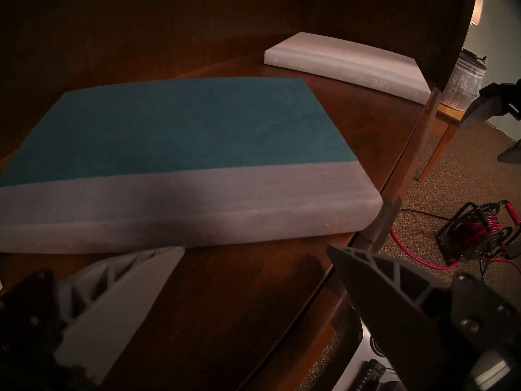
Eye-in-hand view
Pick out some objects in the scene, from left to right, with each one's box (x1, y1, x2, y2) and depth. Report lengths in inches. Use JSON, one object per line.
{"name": "white book", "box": [265, 32, 430, 104], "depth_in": 11.2}
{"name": "small wooden table", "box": [418, 103, 465, 182], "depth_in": 38.0}

